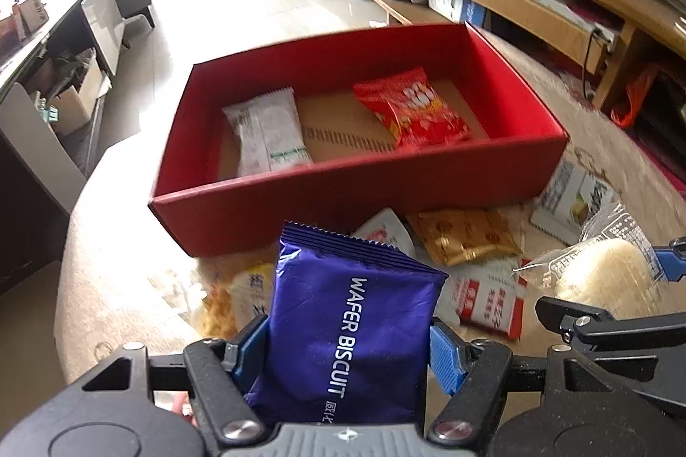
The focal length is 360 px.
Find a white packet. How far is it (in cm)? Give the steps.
Position in the image: (269, 133)
Edge pixels: (238, 138), (301, 125)
Apparent size = sqrt((301 - 238)**2 + (138 - 125)**2) = 64 px
Actual size ~ 5.3 cm
Depth = focal length * actual size / apparent size = 360 * 5.3 / 64 = 29.8 cm
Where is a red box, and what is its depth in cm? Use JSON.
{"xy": [344, 204], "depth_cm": 22.5}
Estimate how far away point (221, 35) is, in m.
1.08
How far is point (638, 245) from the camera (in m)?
0.14
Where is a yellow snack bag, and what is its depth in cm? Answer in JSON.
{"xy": [237, 296], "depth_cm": 19.5}
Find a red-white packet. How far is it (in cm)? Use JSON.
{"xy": [489, 300], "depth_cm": 21.3}
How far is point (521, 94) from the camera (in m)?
0.24
